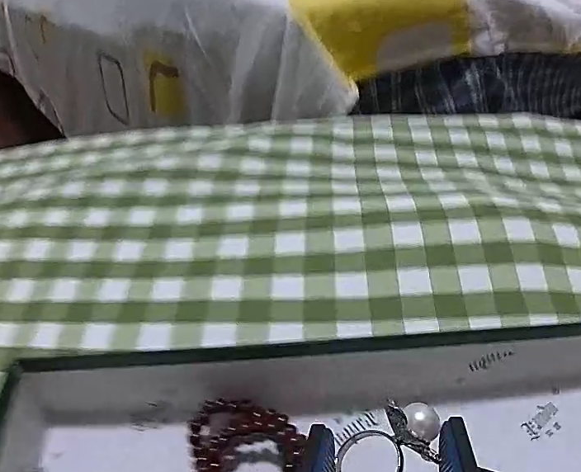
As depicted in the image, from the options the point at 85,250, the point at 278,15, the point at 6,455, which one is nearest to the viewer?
the point at 6,455

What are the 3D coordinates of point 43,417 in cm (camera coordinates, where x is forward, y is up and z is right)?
(17.2, -6.5, -10.0)

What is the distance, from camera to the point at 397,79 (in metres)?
0.465

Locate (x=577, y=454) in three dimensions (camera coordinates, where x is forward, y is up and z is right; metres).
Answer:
(0.151, -0.079, 0.104)

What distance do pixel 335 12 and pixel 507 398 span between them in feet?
1.118

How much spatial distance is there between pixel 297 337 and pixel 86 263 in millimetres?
123

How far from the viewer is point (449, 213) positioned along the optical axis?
9.84 inches

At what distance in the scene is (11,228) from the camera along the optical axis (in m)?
0.277

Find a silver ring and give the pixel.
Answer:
(371, 464)

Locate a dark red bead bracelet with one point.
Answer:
(225, 455)

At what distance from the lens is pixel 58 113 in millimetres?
1047

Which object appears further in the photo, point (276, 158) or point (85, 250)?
point (276, 158)

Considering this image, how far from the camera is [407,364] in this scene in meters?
0.164

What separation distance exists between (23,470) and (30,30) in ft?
3.840

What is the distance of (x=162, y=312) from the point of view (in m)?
0.223

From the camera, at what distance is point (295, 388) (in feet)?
0.553

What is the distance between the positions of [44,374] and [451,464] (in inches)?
5.63

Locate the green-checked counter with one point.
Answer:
(299, 240)

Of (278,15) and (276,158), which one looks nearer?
(276,158)

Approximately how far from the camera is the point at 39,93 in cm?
114.9
